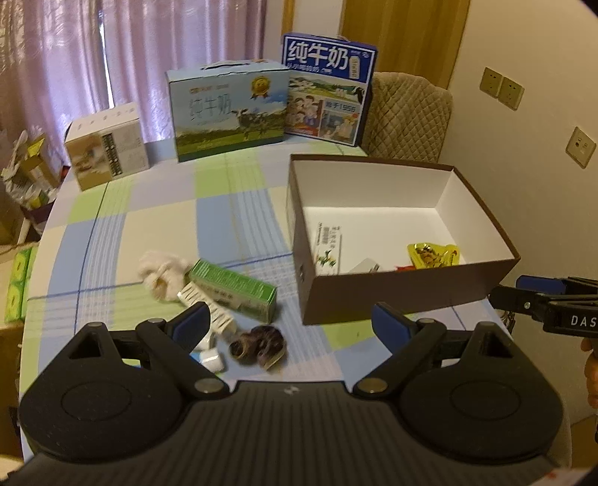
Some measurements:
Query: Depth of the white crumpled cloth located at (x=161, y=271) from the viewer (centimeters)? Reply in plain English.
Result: The range from the camera to the white crumpled cloth located at (x=161, y=271) is 33.8 cm.
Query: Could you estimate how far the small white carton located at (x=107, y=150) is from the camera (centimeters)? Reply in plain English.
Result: In camera coordinates, the small white carton located at (x=107, y=150) has a depth of 48.1 cm.
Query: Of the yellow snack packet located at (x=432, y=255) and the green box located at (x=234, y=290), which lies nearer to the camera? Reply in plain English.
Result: Comparing how far the yellow snack packet located at (x=432, y=255) and the green box located at (x=234, y=290) are from the camera, the nearer is the green box.
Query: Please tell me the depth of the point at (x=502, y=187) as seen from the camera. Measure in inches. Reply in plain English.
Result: The distance between the lens and the point at (x=502, y=187) is 28.8 in.
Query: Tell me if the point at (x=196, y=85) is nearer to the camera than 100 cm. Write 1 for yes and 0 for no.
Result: 1
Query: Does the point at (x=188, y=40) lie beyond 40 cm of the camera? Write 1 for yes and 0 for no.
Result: 1
